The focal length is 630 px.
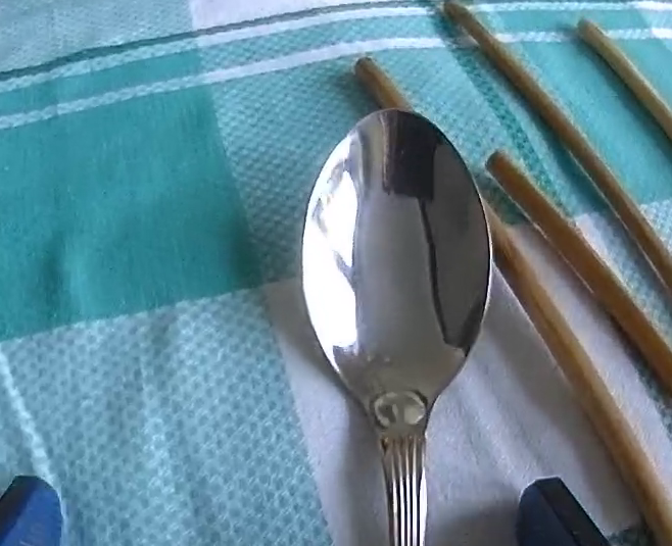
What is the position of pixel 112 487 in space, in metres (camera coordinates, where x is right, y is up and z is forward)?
(-0.043, -0.041, 0.112)

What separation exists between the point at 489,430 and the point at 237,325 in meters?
0.057

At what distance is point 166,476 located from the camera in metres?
0.114

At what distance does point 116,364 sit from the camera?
0.126 m

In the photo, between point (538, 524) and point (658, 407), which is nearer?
point (538, 524)

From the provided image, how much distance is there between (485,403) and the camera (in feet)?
0.415

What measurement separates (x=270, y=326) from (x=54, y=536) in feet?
0.204

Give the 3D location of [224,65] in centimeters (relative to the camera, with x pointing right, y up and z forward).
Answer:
(-3.2, 6.2, 17.8)

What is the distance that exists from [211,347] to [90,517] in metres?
0.043

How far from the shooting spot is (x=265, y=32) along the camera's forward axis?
0.617ft

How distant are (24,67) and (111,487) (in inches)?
5.41

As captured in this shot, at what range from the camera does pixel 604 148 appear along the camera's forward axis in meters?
0.171

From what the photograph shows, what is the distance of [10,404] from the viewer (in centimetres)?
11.9

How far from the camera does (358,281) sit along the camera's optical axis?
0.428 feet

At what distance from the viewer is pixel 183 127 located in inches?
6.44

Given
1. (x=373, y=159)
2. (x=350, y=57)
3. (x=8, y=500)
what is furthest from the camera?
(x=350, y=57)

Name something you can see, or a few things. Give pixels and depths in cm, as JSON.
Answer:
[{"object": "spoon", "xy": [397, 293], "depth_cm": 13.0}]

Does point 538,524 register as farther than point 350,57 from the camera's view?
No
